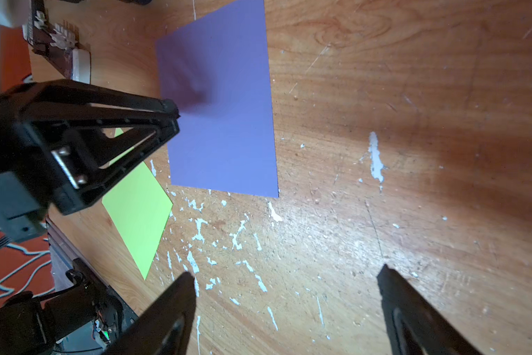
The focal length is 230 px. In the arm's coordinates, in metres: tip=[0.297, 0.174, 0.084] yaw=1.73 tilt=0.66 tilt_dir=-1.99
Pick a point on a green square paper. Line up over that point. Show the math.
Green square paper: at (138, 210)
Where the gripper would land: (349, 221)
Error right in the image ≈ -0.288 m
Error up in the image ≈ -0.054 m, after correcting for the viewing angle (in raw pixels, the point is above the landing spot)
Image right, in the arm's axes = (cos(yaw), sin(yaw)) = (cos(1.73), sin(1.73)) = (-0.159, 0.987)
Image up, in the arm's axes = (-sin(yaw), cos(yaw)) = (-0.987, -0.159)
Move = error right × image right + error up × image up = -0.288 × (-0.159, 0.987) + (-0.054) × (-0.987, -0.159) = (0.099, -0.276) m
Goal = tip + move = (0.297, 0.174) + (0.099, -0.276) = (0.396, -0.102) m
Distance to move = √(0.099² + (-0.276)²) = 0.293 m
Lined up already (within 0.02 m)? 0.293 ≥ 0.02, so no
